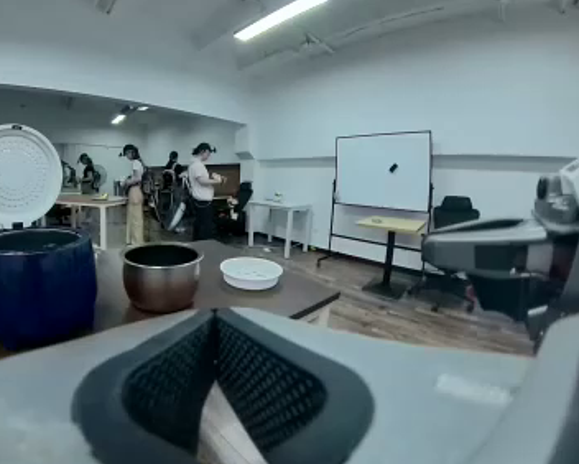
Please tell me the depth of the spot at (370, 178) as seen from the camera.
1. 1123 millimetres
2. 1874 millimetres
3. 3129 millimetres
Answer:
3
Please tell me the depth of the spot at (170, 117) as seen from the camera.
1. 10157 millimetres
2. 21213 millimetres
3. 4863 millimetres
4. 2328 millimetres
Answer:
3
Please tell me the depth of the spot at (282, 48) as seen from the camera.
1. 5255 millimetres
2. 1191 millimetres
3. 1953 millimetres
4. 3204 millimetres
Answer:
4
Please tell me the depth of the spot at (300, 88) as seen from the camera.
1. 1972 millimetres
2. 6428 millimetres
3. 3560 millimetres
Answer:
3
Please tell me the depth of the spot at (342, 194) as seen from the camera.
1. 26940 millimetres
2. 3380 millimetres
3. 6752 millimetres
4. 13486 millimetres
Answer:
2
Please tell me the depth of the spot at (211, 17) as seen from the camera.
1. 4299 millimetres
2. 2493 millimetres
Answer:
2
